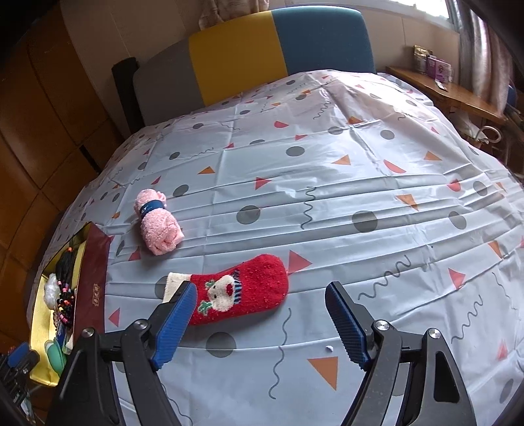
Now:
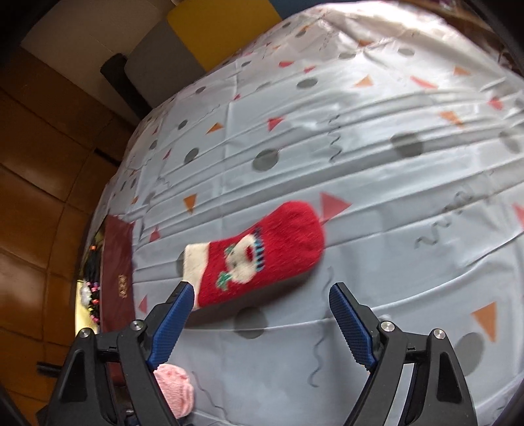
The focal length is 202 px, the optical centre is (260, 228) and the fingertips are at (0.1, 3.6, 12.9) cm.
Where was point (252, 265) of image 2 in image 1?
[230, 299]
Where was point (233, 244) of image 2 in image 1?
[213, 280]
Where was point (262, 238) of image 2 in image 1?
[240, 279]
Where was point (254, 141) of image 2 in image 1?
[241, 195]
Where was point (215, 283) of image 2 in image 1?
[197, 308]
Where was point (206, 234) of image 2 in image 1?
[188, 266]
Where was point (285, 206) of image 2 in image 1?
[261, 257]
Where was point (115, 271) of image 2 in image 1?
[90, 278]
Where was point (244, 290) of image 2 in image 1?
[221, 317]
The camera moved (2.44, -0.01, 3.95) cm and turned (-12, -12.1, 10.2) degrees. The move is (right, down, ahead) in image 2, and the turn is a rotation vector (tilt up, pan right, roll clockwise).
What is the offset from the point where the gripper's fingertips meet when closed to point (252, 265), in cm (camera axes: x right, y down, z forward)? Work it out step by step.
Match in image 1: (230, 299)
Lens distortion: small
Without the rotation = (230, 299) rotated by (12, 12.1, -10.2) degrees = (282, 254)
Parallax in x = 282 − 252 = 30 px
Pixels from centre = 282 − 260 = 22 px
Depth = (focal length × move right − pixels from centre × move ahead) ÷ parallax = (202 × 2.44 − 22 × 3.95) ÷ 30 = (492.88 − 86.9) ÷ 30 = 405.98 ÷ 30 = 13.5 cm
Right of the camera = (x − centre x) × depth ÷ focal length = (252 − 260) × 13.5 ÷ 202 = -0.5 cm
Down from the camera = (y − centre y) × depth ÷ focal length = (265 − 228) × 13.5 ÷ 202 = 2.5 cm
Offset = (right, down, depth) − fingertips = (-0.5, 2.5, 13.5) − (0.1, 3.6, 12.9) = (-0.6, -1.1, 0.6) cm
Is that point where the fingertips would close? maybe
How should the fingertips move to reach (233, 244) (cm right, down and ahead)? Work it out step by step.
Match in image 1: (213, 280)
Lens distortion: small
Without the rotation = (213, 280) rotated by (12, 12.1, -10.2) degrees = (263, 239)
Parallax in x = 263 − 233 = 30 px
Pixels from centre = 263 − 260 = 3 px
Depth = (focal length × move right − pixels from centre × move ahead) ÷ parallax = (202 × 2.44 − 3 × 3.95) ÷ 30 = (492.88 − 11.85) ÷ 30 = 481.03 ÷ 30 = 16.0 cm
Right of the camera = (x − centre x) × depth ÷ focal length = (233 − 260) × 16.0 ÷ 202 = -2.1 cm
Down from the camera = (y − centre y) × depth ÷ focal length = (244 − 228) × 16.0 ÷ 202 = 1.3 cm
Offset = (right, down, depth) − fingertips = (-2.1, 1.3, 16.0) − (0.1, 3.6, 12.9) = (-2.2, -2.3, 3.1) cm
Is that point where the fingertips would close? no
